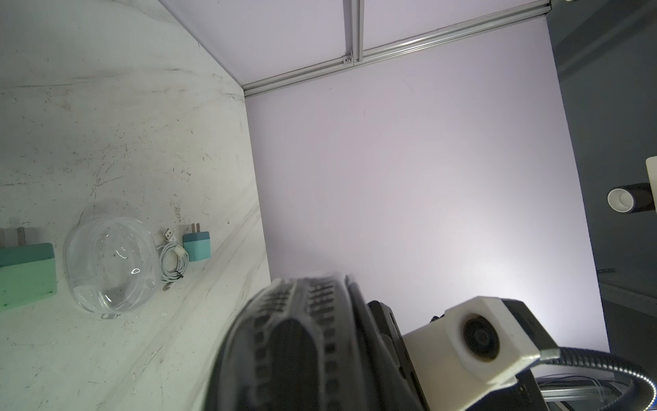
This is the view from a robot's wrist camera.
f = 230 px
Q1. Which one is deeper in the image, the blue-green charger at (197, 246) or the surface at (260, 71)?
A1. the surface at (260, 71)

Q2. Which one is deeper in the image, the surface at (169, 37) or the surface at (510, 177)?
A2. the surface at (510, 177)

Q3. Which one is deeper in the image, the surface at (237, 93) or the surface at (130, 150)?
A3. the surface at (237, 93)

